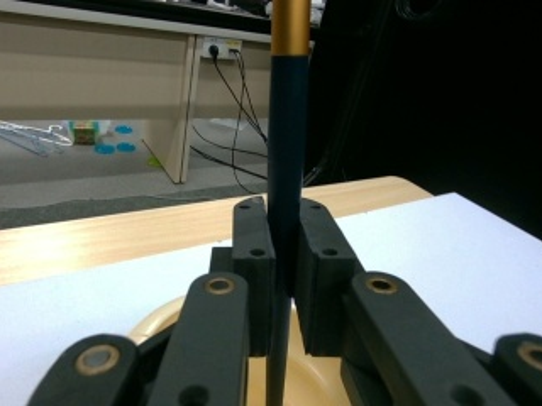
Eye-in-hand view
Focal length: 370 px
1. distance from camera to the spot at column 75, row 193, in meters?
1.435 m
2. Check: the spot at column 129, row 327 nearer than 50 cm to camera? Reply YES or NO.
YES
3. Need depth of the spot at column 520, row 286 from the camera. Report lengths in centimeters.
38.5 cm
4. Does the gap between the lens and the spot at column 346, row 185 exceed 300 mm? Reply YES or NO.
YES
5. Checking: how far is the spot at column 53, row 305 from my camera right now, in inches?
9.4 in
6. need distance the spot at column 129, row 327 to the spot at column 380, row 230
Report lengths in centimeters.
28.9 cm
